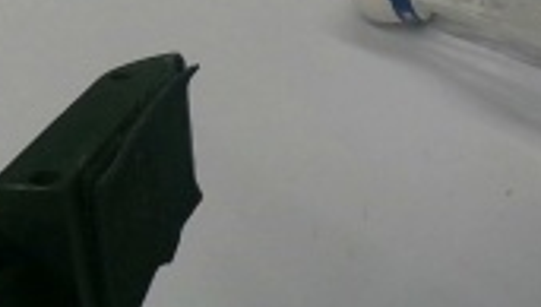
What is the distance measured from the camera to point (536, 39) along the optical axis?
172mm

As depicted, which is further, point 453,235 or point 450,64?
point 450,64

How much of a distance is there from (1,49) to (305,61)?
0.334 ft

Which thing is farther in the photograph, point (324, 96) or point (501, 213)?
point (324, 96)

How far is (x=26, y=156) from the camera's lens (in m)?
0.076

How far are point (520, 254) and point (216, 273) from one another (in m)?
0.070

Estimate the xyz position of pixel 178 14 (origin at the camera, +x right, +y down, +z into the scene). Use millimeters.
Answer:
(-30, -46, 231)

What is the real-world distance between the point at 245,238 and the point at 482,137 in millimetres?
66

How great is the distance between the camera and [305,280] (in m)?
0.160

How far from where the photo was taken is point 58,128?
0.081 m

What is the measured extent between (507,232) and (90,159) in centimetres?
11.1

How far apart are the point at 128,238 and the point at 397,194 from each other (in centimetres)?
10.1

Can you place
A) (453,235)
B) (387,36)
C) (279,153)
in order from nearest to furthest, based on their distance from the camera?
(453,235) → (279,153) → (387,36)

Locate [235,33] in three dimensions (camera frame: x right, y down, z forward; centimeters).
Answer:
(-1.0, -3.8, 22.0)

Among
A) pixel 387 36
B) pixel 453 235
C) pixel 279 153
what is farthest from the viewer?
pixel 387 36

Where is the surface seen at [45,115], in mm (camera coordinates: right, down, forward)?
(-64, -12, 211)

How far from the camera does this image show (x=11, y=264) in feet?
0.242

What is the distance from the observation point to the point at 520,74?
0.187 metres

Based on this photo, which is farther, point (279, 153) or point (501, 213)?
point (279, 153)

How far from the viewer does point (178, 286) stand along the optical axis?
166 millimetres

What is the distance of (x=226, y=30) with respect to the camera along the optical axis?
8.74 inches

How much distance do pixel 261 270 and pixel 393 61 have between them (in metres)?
0.074

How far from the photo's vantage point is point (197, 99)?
204 millimetres
